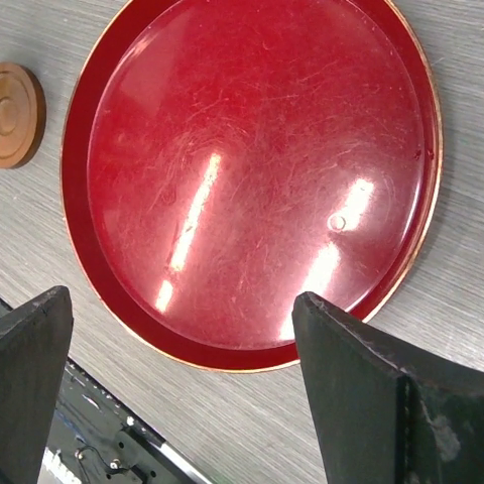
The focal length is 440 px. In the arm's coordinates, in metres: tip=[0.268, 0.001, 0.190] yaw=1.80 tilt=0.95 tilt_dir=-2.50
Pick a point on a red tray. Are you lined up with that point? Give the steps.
Red tray: at (253, 140)
Going straight down, the gripper lands at: (311, 264)
Offset right in the image ≈ -0.043 m
Offset up in the image ≈ 0.090 m
Image right, in the arm's axes = (cos(yaw), sin(yaw)) = (cos(1.80), sin(1.80)) = (-0.227, 0.974)
Image up, in the arm's axes = (-sin(yaw), cos(yaw)) = (-0.974, -0.227)
Move = offset right × image right + offset up × image up = -0.043 × (-0.227, 0.974) + 0.090 × (-0.974, -0.227) = (-0.078, -0.062) m
Goal = tip + move = (0.268, 0.001) + (-0.078, -0.062) = (0.190, -0.061) m
Distance to move = √((-0.078)² + (-0.062)²) = 0.100 m
Lined up (within 0.02 m)? 0.100 ≥ 0.02, so no
